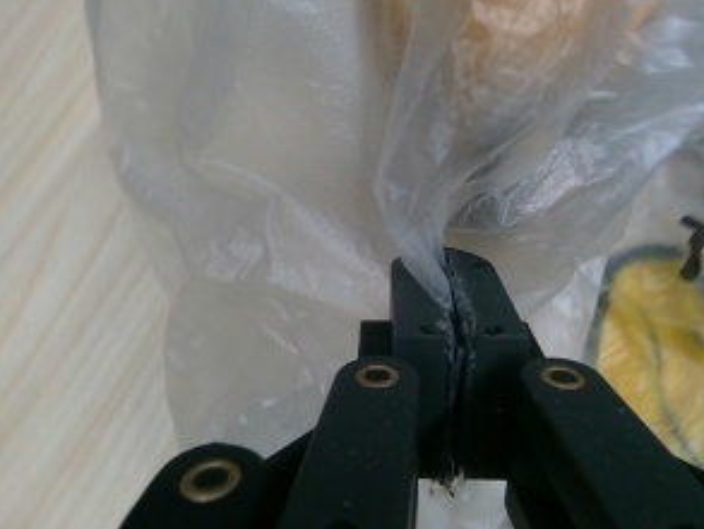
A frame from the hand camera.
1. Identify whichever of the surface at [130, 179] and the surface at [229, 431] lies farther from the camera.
the surface at [130, 179]
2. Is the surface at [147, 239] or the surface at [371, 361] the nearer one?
the surface at [371, 361]
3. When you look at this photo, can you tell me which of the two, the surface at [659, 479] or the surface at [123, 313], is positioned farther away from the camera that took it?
the surface at [123, 313]
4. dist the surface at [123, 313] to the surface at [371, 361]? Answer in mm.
159 millimetres
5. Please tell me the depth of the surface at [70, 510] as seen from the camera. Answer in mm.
186 millimetres
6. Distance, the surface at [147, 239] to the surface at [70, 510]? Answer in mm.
100 millimetres
